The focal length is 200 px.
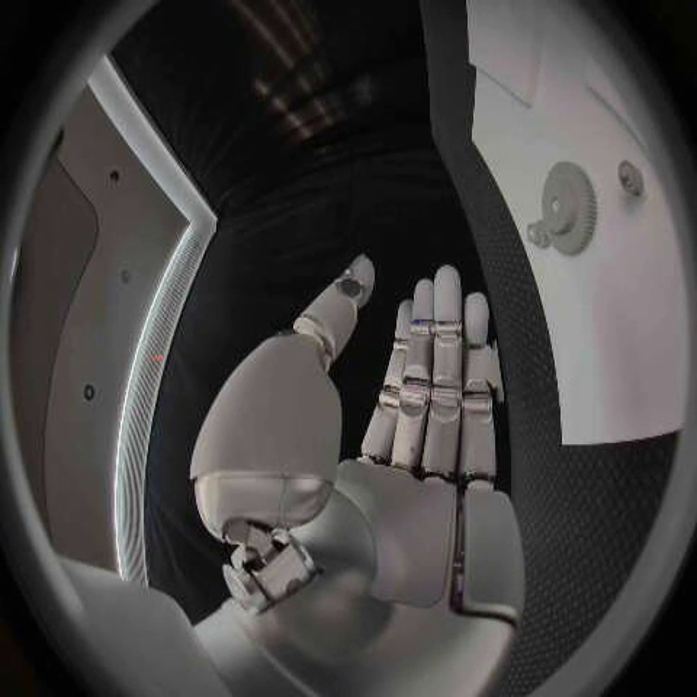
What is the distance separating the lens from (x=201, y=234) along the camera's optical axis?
122.9 cm

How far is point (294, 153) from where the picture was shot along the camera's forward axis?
3.353 ft

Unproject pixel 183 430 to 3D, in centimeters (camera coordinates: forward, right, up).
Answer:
(82.0, -91.6, -35.1)

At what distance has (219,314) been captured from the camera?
3.009ft

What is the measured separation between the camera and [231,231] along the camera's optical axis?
113.6cm

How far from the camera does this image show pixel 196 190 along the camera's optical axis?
1112 millimetres

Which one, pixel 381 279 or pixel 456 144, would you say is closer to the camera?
pixel 456 144

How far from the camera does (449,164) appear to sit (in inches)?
13.15

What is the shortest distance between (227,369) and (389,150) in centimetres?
116.7

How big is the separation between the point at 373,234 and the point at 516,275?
2.030ft

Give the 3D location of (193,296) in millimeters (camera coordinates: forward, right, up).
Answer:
(1110, -1099, 295)

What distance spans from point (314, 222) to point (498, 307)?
838mm

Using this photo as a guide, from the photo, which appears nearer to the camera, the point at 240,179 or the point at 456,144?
the point at 456,144

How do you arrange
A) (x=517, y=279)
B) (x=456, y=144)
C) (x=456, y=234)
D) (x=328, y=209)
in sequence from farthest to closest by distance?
1. (x=328, y=209)
2. (x=456, y=234)
3. (x=456, y=144)
4. (x=517, y=279)

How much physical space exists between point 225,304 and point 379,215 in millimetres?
837

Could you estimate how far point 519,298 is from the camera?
0.185 meters

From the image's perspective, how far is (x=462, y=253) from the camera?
58.2 centimetres
